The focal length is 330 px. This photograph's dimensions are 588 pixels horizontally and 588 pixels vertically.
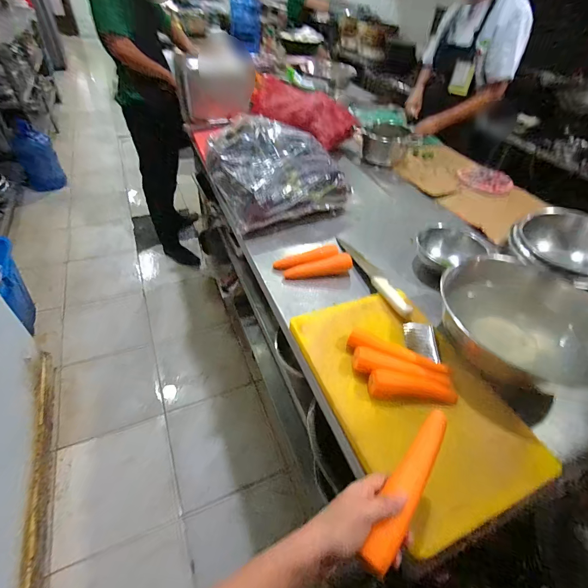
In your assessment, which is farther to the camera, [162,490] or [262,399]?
[262,399]

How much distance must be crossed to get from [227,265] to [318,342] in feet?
3.680

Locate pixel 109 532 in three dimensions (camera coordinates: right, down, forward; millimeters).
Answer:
(-655, 846, 1169)

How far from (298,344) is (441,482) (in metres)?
0.341

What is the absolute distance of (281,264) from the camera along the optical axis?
0.858 m

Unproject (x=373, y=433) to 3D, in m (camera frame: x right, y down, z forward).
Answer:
(0.136, 0.238, 0.561)

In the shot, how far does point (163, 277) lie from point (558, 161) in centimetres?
273.0

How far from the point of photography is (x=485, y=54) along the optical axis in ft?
4.768

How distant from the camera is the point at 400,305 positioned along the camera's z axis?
75.2 cm

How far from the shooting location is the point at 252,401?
1506 mm

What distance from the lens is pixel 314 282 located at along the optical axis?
34.06 inches

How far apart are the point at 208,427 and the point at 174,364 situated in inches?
13.90

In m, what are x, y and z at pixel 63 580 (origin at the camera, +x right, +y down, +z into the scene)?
(-0.733, 0.911, 1.051)

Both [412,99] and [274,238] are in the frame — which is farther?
[412,99]

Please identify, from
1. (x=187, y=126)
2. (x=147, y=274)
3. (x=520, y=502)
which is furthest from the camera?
(x=147, y=274)

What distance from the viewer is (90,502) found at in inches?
48.07

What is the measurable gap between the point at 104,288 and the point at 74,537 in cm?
111.6

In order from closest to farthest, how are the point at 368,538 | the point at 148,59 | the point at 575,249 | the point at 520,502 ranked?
the point at 368,538 → the point at 520,502 → the point at 575,249 → the point at 148,59

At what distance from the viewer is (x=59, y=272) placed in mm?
2223

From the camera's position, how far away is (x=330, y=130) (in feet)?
4.667

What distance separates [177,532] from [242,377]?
63.3cm

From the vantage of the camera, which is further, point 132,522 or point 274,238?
point 132,522

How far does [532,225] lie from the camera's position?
2.854ft
